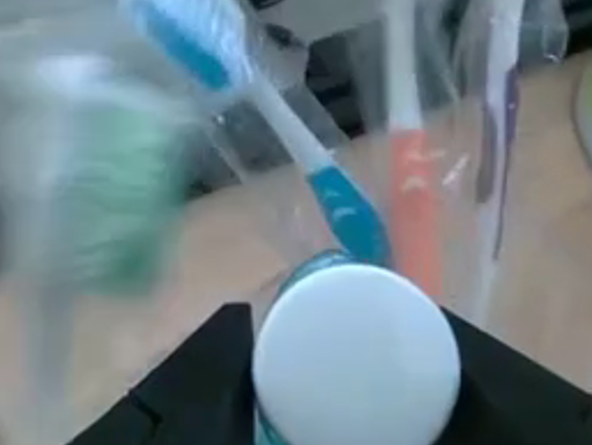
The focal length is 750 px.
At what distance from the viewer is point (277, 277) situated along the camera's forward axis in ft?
0.848

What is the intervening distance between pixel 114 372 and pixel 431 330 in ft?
0.573

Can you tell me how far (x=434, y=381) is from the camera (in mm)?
85

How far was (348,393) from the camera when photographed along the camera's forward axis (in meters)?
0.085

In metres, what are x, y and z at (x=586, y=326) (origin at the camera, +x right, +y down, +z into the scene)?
(0.099, 0.035, 0.261)

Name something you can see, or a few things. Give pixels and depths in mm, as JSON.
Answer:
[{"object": "blue tube", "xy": [351, 383], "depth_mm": 85}]

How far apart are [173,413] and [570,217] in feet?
0.779

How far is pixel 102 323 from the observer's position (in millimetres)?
247

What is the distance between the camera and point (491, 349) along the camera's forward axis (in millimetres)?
90

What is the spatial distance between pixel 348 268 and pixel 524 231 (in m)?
0.204

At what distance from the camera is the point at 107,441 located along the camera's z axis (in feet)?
0.218

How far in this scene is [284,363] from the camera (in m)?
0.085

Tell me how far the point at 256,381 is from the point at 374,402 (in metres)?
0.013

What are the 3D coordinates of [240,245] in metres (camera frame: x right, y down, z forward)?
(-0.020, 0.008, 0.264)

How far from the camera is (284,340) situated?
8.5cm

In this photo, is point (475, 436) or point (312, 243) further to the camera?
point (312, 243)
